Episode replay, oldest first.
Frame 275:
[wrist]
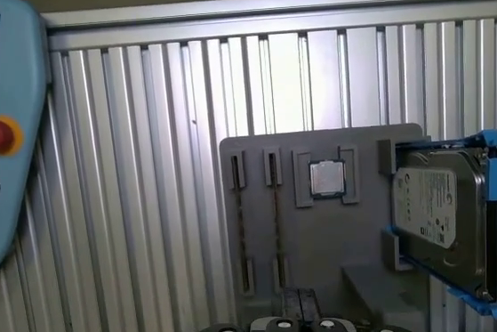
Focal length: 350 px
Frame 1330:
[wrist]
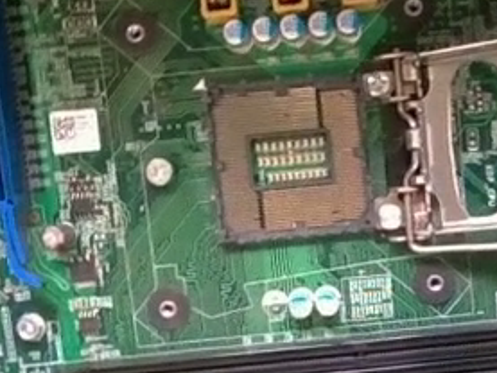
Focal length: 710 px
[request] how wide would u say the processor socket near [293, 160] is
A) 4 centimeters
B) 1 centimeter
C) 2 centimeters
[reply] A
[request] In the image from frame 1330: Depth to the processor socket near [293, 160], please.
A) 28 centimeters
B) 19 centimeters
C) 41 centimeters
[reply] B
